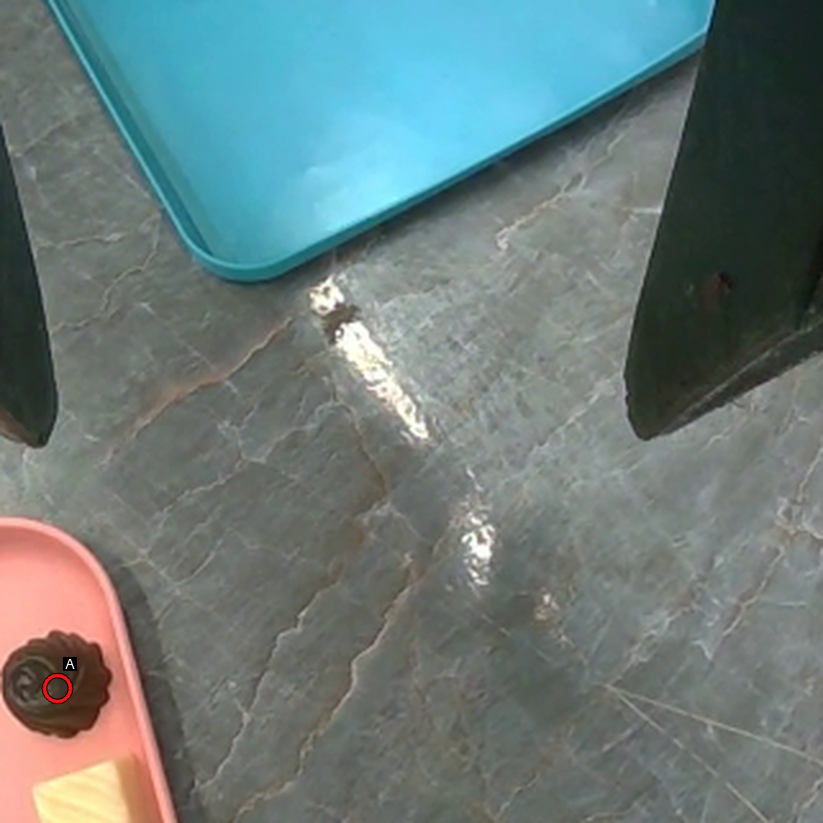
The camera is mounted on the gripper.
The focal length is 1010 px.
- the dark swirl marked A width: 0.028 m
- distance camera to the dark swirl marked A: 0.267 m
